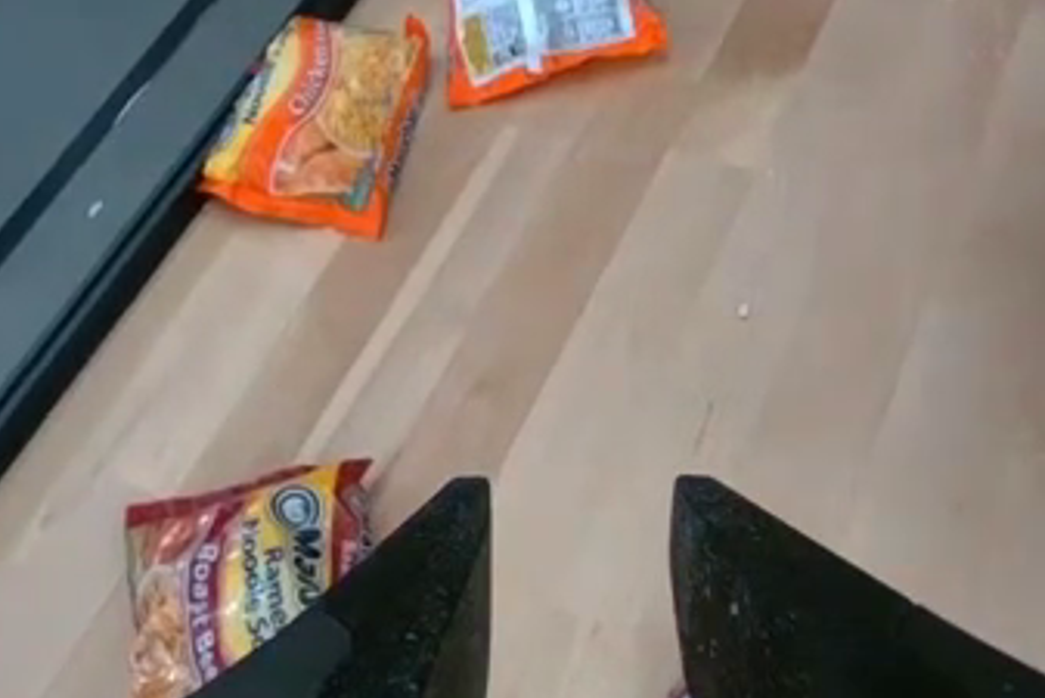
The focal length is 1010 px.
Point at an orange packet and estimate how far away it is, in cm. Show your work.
Location: (305, 159)
Endpoints: (247, 90), (410, 139)
Apparent size = sqrt((410 - 247)^2 + (139 - 90)^2) = 170 px
True size: about 9.3 cm
Depth = focal length * true size / apparent size = 1010 * 9.3 / 170 = 55.3 cm
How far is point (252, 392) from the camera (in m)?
0.494
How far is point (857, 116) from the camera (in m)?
0.496
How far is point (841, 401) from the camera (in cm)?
41.6
